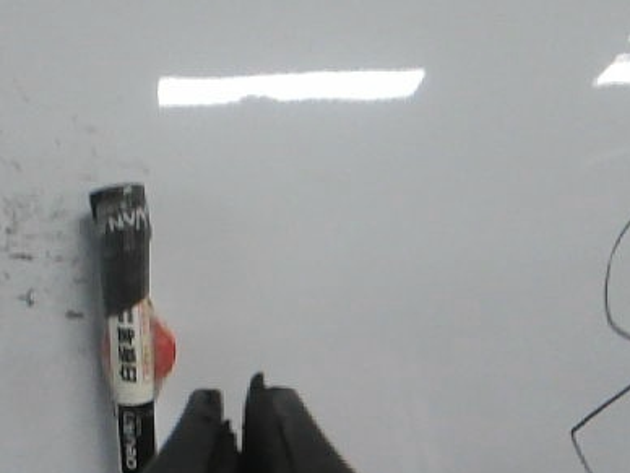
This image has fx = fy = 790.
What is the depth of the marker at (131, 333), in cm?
29.8
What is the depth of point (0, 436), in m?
0.325
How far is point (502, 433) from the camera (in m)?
0.359
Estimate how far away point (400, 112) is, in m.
0.329
